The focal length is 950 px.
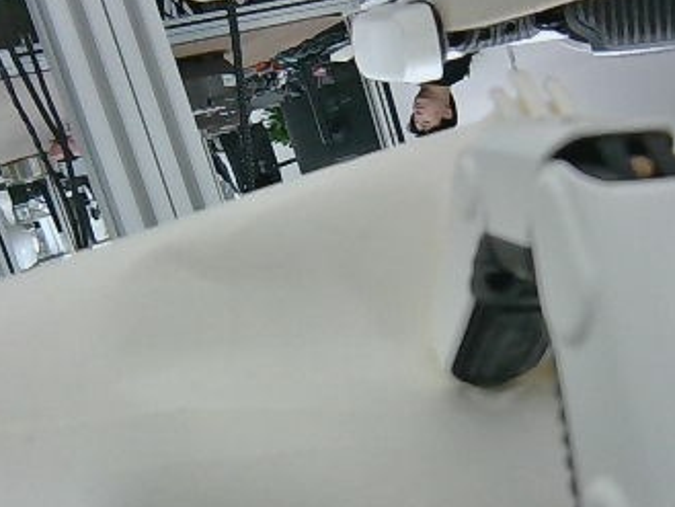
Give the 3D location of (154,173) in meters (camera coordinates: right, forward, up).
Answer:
(-0.099, 0.524, 0.043)

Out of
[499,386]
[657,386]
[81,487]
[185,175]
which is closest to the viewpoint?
[657,386]

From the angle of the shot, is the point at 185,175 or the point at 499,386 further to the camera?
the point at 185,175

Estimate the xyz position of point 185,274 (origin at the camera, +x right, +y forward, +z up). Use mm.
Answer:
(-21, 134, -3)

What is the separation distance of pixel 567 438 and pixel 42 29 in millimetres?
470

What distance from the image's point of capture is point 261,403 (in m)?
0.125

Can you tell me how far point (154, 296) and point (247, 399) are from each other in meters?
0.021

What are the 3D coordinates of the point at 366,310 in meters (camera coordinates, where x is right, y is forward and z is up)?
(0.004, 0.123, -0.007)

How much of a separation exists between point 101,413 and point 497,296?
2.51 inches

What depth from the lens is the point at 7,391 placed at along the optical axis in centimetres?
14.5

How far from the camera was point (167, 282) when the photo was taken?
135 millimetres

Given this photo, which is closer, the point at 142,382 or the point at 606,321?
the point at 606,321

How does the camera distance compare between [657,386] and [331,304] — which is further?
[331,304]

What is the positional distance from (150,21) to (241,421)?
18.26 inches

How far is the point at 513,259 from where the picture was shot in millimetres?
97

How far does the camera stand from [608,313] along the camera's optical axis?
86mm

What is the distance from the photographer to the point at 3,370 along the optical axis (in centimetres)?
14.6

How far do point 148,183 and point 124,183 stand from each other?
15 mm

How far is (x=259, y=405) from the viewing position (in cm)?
12.5

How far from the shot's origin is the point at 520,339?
10.5cm

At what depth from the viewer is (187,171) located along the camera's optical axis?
1.765 ft

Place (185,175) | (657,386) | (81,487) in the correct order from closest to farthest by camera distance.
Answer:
(657,386), (81,487), (185,175)

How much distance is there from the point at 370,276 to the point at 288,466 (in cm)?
2.7
